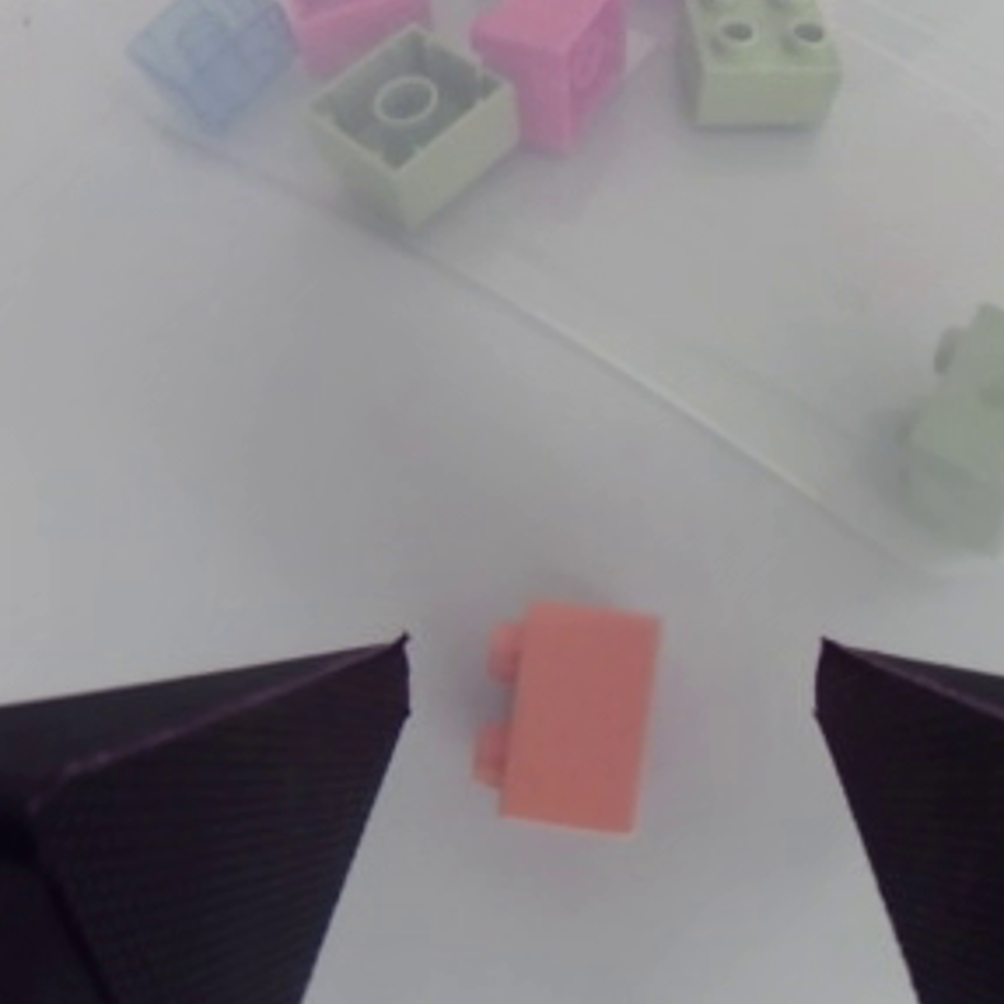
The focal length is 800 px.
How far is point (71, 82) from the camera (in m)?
0.176
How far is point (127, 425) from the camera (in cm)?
14.5
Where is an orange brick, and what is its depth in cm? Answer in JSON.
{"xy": [578, 718], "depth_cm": 10.4}
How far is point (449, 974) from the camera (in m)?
0.118
